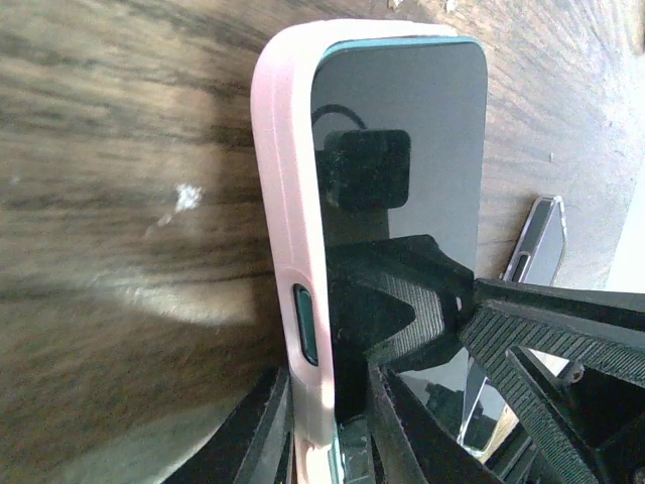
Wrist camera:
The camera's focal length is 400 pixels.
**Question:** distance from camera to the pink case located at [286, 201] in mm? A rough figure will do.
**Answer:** 74 millimetres

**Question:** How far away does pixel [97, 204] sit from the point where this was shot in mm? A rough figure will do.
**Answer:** 61 millimetres

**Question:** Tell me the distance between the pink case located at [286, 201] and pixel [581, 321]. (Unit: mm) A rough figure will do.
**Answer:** 93 millimetres

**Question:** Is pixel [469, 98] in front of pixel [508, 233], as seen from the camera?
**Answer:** yes

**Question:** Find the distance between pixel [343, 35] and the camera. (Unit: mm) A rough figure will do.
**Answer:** 73 millimetres

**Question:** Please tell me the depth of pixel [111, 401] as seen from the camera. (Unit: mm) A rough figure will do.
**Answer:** 71 millimetres

